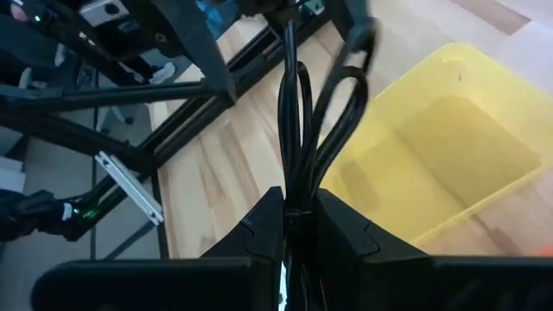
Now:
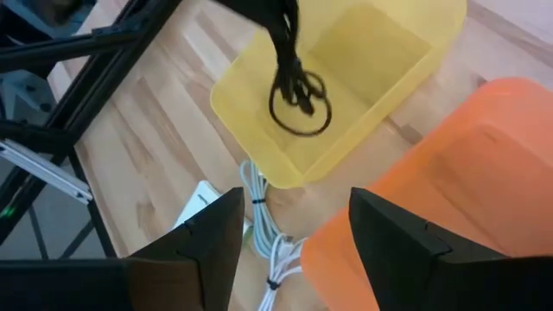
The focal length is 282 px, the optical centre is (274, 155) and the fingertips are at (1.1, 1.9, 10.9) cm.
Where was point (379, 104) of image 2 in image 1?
[473, 208]
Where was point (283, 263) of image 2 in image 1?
out of view
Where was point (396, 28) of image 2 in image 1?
[494, 129]
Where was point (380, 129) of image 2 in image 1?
[467, 225]
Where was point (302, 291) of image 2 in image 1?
out of view
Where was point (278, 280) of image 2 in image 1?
out of view
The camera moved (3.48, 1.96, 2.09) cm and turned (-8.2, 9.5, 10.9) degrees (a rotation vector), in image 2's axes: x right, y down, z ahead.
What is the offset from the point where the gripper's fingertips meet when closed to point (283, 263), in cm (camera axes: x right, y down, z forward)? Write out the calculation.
In image 1: out of view, so can't triangulate
Depth by eye ≈ 27.6 cm
Right of the camera = (x - centre x) · depth / focal length = (283 - 274) · 27.6 / 282 = 0.9 cm
Down from the camera = (y - centre y) · depth / focal length = (263 - 155) · 27.6 / 282 = 10.6 cm
From the fingertips = (right, down, depth) - fingertips = (0.9, 10.6, 27.6) - (1.1, 1.9, 10.9) = (-0.2, 8.7, 16.7) cm
Between the fingers? no
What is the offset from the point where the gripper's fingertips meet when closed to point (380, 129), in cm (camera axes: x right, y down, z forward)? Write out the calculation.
In image 1: (467, 225)
Lens distortion: small
With the camera's turn undone = (467, 225) rotated by (8.2, -9.5, -10.9) degrees = (408, 150)
Shift in x = 408 - 380 = 28 px
Pixels from centre = 408 - 274 = 134 px
Depth = (focal length · move right - pixels from centre · move ahead) / shift = (282 · 3.48 - 134 · 2.09) / 28 = (981.36 - 280.06) / 28 = 701.3 / 28 = 25.0 cm
Right of the camera = (x - centre x) · depth / focal length = (380 - 274) · 25.0 / 282 = 9.4 cm
Down from the camera = (y - centre y) · depth / focal length = (129 - 155) · 25.0 / 282 = -2.3 cm
From the fingertips = (right, down, depth) - fingertips = (9.4, -2.3, 25.0) - (1.1, 1.9, 10.9) = (8.3, -4.2, 14.1) cm
Between the fingers? no
